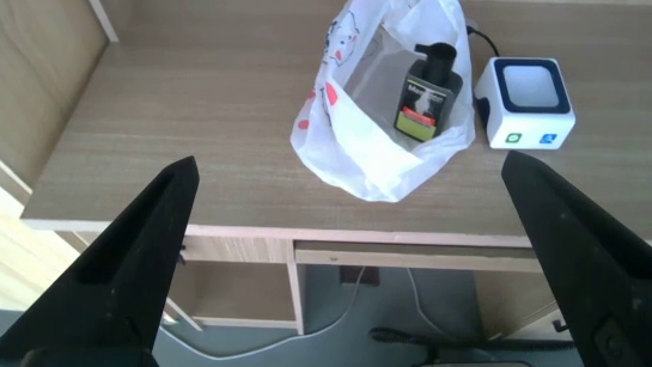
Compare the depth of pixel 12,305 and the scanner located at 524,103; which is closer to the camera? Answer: the scanner located at 524,103
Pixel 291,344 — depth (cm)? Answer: 102.0 centimetres
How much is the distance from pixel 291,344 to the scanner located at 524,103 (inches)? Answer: 31.8 inches
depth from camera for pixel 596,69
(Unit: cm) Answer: 62.0 centimetres
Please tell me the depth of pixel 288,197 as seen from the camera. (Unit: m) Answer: 0.465 metres
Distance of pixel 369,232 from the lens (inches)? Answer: 17.6 inches
